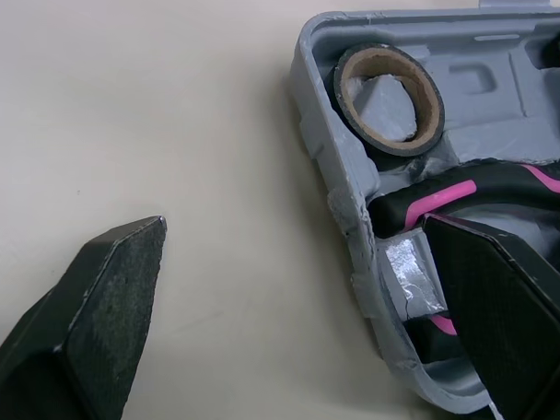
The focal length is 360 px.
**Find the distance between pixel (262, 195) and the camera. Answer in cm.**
11.6 cm from the camera.

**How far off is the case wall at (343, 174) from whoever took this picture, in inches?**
About 4.0 in from the camera.

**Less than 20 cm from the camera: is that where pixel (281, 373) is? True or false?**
True

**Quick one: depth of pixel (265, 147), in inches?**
That's 4.8 in.

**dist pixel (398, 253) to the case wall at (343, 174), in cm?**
Approximately 3.0 cm.

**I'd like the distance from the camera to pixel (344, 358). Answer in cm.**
The camera is 10.8 cm from pixel (344, 358).

